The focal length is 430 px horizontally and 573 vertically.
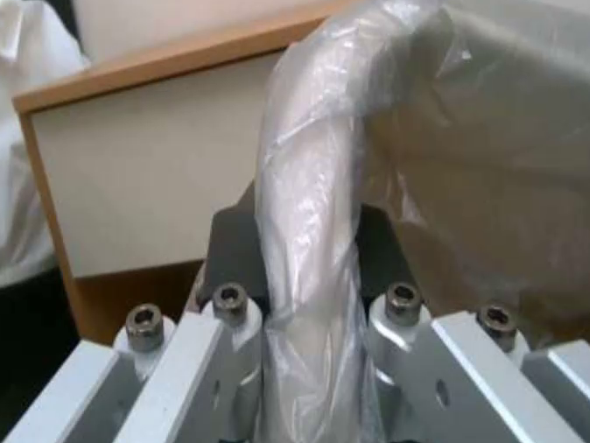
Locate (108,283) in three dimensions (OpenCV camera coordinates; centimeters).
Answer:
(-24.0, 6.0, 53.7)

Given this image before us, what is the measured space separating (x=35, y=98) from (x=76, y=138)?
0.05m

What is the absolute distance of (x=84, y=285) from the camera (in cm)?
48.7

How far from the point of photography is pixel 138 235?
1.478ft

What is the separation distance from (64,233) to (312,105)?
17.29 inches

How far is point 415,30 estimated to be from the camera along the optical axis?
0.11m

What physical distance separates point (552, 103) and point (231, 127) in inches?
12.11

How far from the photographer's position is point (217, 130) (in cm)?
41.0

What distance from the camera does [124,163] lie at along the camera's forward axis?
1.397 feet

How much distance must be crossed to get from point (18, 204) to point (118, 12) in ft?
1.12

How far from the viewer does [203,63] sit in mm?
381

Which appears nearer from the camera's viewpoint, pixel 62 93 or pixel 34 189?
pixel 62 93

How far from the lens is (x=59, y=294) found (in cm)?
59.1

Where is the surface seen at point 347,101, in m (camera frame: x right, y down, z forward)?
(0.012, -0.022, 0.104)

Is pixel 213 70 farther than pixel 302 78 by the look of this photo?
Yes

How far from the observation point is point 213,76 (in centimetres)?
39.3

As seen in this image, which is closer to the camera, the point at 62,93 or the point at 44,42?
the point at 62,93

